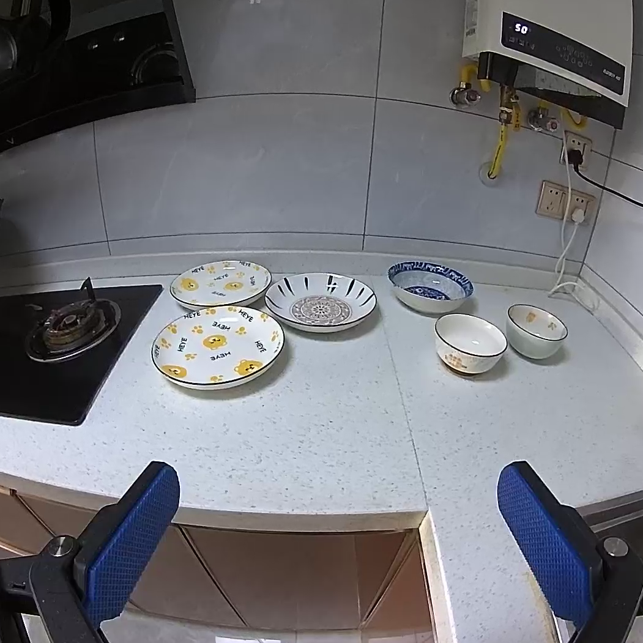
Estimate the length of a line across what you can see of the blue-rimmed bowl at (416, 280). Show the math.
True size ~ 15.7 cm
Edges: (388, 276), (466, 298)
Apparent size = sqrt((466 - 388)**2 + (298 - 276)**2) = 81 px
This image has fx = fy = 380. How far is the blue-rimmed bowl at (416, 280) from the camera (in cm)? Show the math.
Depth = focal length * true size / apparent size = 380 * 15.7 / 81 = 73.7 cm
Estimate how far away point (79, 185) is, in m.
0.607
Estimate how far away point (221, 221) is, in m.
0.699
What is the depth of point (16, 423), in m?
0.380
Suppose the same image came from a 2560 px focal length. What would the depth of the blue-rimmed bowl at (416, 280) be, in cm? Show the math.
Depth = focal length * true size / apparent size = 2560 * 15.7 / 81 = 496.2 cm
